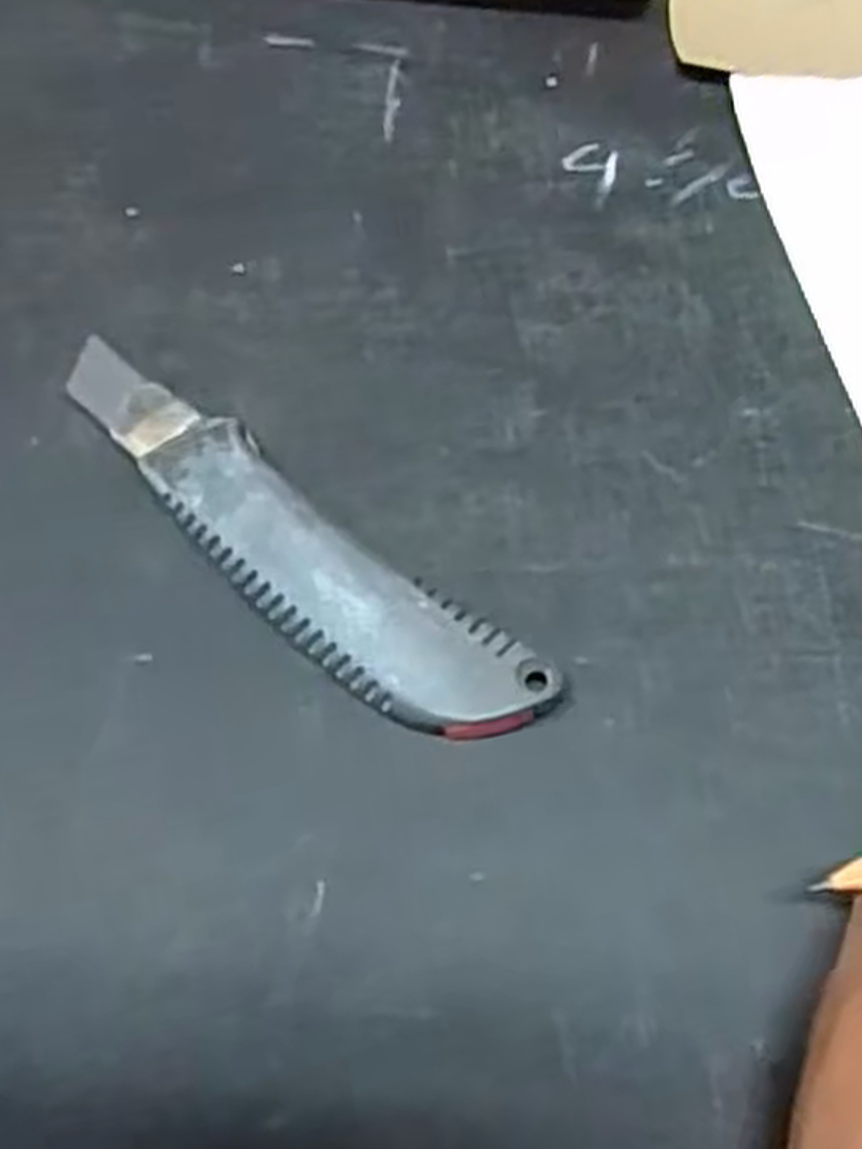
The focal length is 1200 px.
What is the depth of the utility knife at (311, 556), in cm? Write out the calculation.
Edge pixels: (68, 377), (525, 726)
Actual span across the view ~ 15.6 cm
Apparent span = sqrt((525 - 68)**2 + (726 - 377)**2) = 575 px
Depth = focal length * actual span / apparent span = 1200 * 15.6 / 575 = 32.6 cm
